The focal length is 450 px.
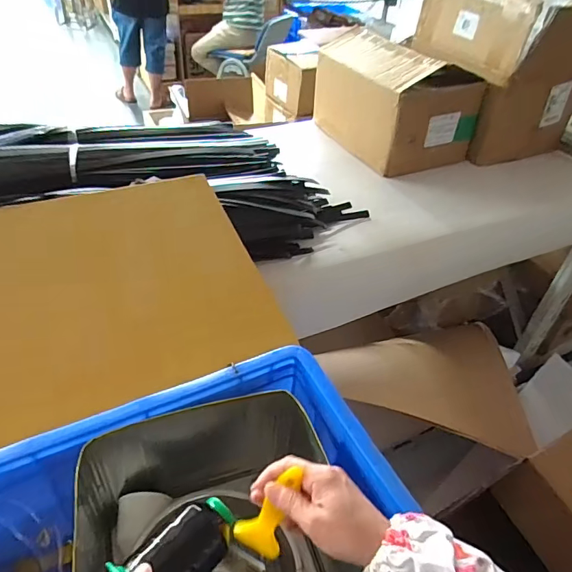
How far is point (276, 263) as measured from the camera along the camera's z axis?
0.80 m

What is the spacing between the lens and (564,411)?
4.802ft

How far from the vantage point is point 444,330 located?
4.862ft

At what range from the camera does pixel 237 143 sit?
95.6cm

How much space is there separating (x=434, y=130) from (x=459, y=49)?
0.749ft

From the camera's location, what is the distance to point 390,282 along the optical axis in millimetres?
900

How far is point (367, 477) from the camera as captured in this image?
18.25 inches

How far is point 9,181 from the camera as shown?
0.75 m

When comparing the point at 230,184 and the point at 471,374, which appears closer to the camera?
the point at 230,184

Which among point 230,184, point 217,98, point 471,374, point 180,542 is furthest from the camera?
point 217,98

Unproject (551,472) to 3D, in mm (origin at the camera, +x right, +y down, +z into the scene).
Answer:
(511, 359, 872)

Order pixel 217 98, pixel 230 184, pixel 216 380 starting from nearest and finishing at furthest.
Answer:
pixel 216 380 < pixel 230 184 < pixel 217 98

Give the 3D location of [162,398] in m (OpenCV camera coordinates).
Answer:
(-0.140, 0.128, 0.513)

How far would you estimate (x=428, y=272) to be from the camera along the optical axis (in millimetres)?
928

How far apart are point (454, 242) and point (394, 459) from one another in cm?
72.0

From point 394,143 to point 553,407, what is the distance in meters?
1.06

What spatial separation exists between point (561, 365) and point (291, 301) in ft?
3.78

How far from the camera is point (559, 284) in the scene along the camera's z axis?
1322 mm

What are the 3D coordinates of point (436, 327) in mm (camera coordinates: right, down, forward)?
(493, 136, 1481)

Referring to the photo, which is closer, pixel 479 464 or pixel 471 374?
pixel 479 464

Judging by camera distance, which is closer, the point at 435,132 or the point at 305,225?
the point at 305,225

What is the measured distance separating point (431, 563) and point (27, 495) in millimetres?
394

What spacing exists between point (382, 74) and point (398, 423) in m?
0.93
